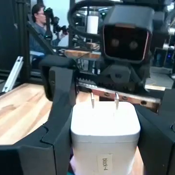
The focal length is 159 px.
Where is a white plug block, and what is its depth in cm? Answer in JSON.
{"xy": [104, 127], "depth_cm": 8.3}
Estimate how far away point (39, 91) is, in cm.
57.5
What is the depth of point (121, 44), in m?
0.153
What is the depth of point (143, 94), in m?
0.166
